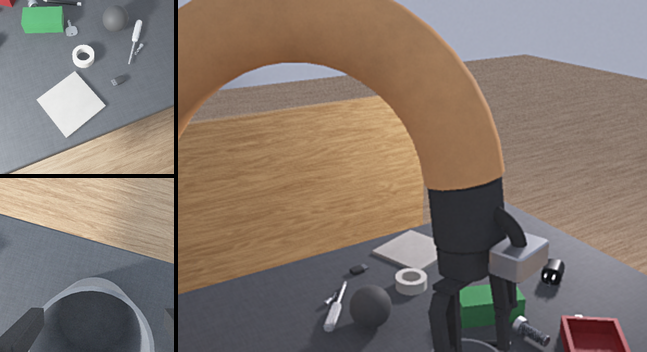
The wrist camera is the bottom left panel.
Compute the norm of the vector from the mug @ (92, 331) to point (47, 286). Reply in plain English.
A string stretched from the mug @ (92, 331) to point (47, 286) would measure 71 millimeters.
Which has more distance from the camera: the mug @ (92, 331) or point (103, 220)? Reply in plain English.
Between point (103, 220) and the mug @ (92, 331), the greater distance from the camera belongs to point (103, 220).
Range to point (172, 218)? Reply in plain English.
The distance from the camera to point (172, 218) is 872 millimeters.
How long would a straight line from point (103, 220) to point (96, 267) be? Reply in plain English.
The segment joining point (103, 220) and point (96, 267) has a length of 684 millimeters.
Estimate the distance between the camera and point (47, 286). Reply in plain English.
The distance between the lens and point (47, 286) is 241 millimeters.
